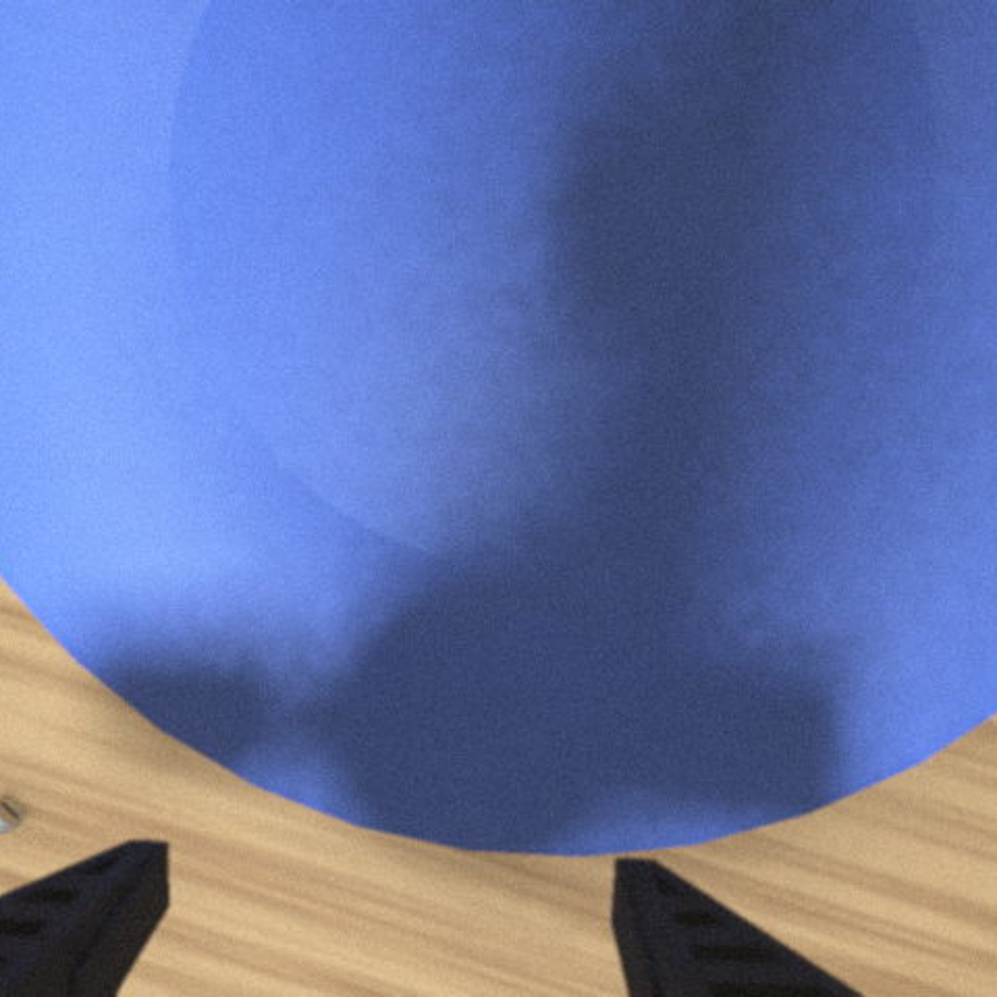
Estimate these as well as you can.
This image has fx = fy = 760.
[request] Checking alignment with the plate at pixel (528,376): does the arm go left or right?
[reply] Right.
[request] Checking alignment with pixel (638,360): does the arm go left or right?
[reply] Right.
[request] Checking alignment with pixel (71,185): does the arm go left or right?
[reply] Left.
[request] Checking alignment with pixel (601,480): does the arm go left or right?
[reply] Right.
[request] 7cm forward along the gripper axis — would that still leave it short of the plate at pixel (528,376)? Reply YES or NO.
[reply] NO.
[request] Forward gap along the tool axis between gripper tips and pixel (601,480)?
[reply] 1.9in.
